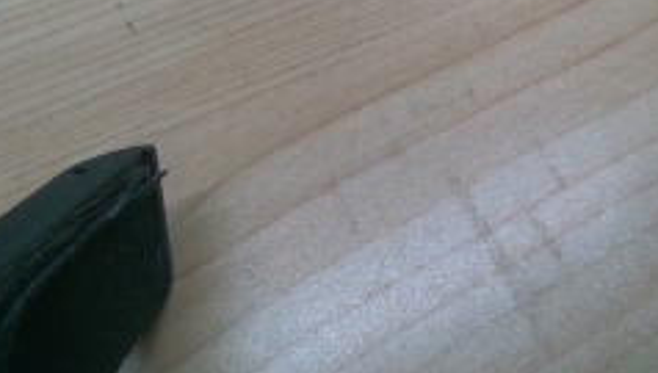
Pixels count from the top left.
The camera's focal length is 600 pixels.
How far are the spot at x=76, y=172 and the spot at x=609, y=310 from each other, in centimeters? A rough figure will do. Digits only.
8
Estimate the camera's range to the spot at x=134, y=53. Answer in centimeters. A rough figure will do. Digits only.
12
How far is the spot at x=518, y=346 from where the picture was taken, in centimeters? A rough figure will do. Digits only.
9
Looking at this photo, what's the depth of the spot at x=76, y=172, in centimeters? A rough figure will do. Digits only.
8
